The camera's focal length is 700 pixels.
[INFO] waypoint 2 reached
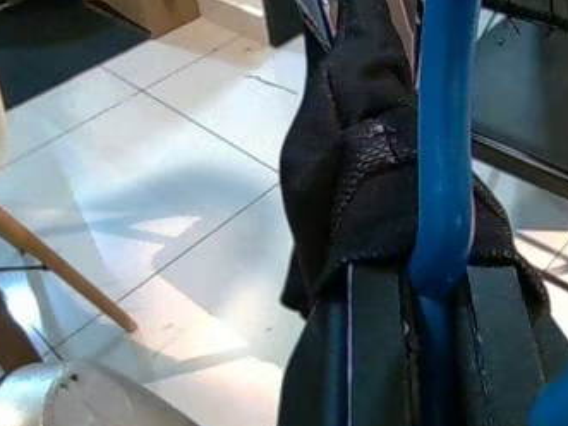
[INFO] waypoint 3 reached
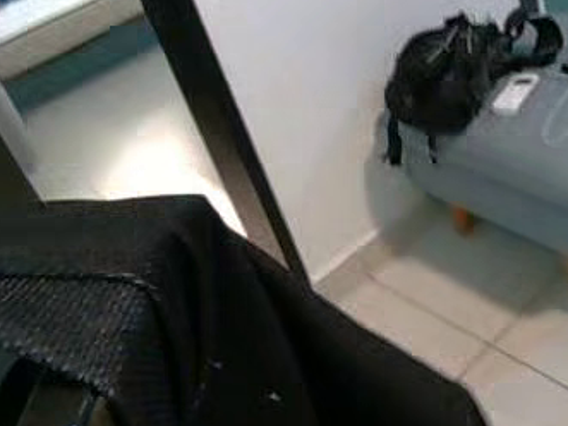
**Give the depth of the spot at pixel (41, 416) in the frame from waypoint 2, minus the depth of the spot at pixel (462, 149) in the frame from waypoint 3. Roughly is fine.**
-72 centimeters.

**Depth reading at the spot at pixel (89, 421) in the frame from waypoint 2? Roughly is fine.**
41 centimeters.

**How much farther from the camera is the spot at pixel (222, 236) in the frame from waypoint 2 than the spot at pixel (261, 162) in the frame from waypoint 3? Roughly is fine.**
21 centimeters.

